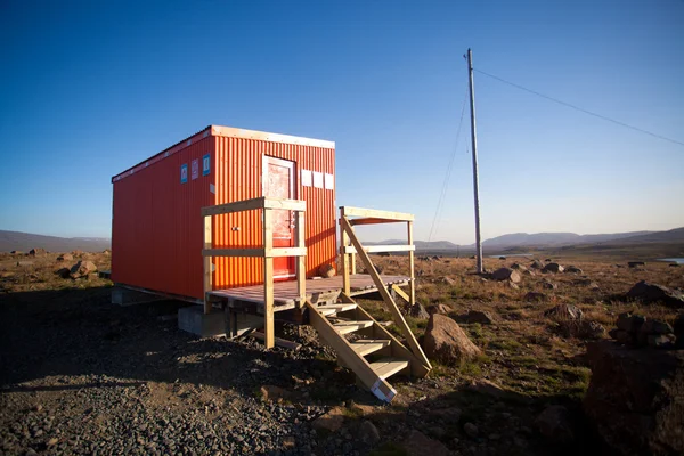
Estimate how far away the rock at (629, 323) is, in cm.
407.8
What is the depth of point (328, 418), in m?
4.242
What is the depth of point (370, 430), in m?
4.023
